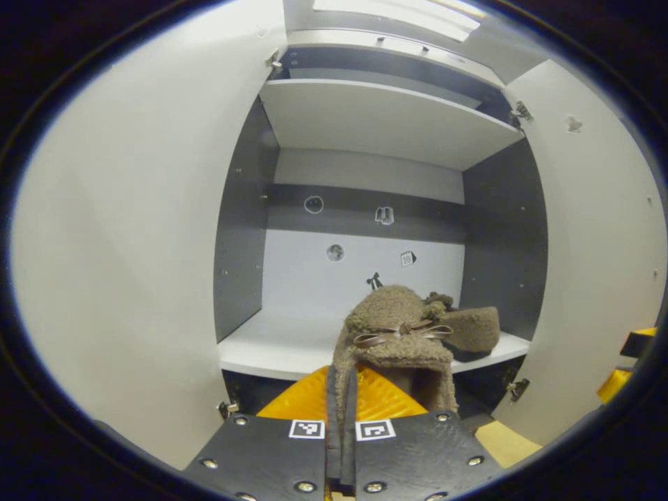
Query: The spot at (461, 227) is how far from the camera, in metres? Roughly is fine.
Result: 0.47 m
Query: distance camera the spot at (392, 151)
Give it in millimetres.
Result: 444 mm
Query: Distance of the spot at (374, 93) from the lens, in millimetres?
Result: 259 mm
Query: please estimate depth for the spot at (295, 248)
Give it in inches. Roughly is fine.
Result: 19 in
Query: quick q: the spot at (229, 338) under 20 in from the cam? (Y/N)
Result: Y
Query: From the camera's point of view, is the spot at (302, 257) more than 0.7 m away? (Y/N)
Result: N
